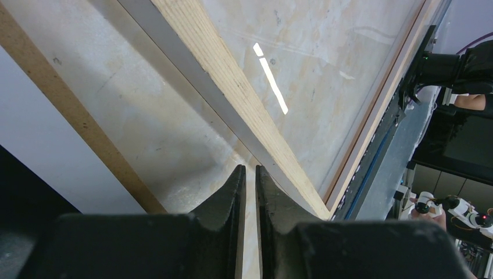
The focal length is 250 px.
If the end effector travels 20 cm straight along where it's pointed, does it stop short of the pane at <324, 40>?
nope
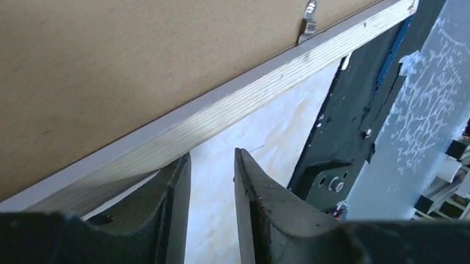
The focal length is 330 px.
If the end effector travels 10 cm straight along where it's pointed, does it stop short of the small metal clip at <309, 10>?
nope
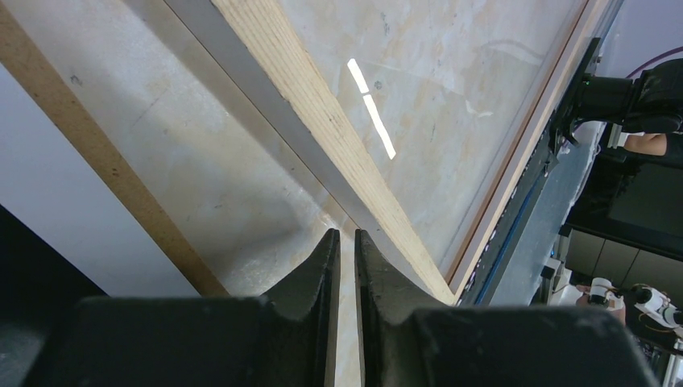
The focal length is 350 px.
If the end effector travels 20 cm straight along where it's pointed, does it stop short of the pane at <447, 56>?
nope
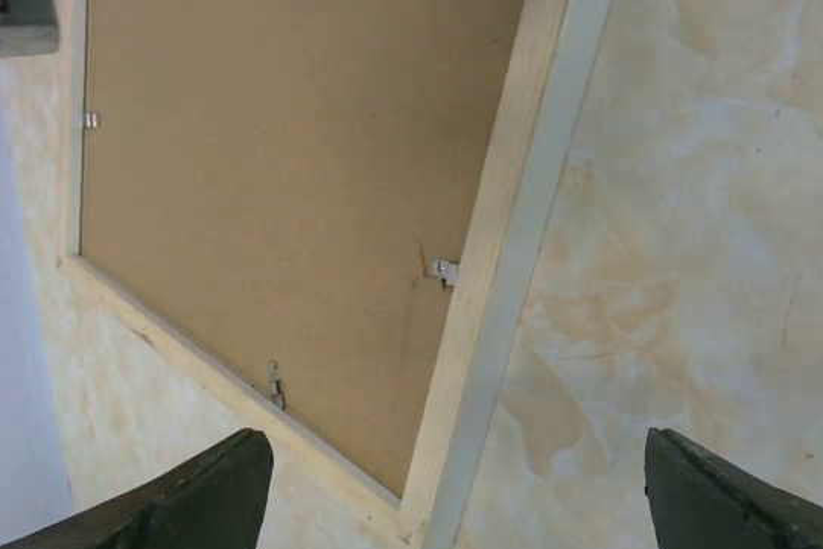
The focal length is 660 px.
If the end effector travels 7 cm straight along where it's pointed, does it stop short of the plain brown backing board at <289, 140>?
yep
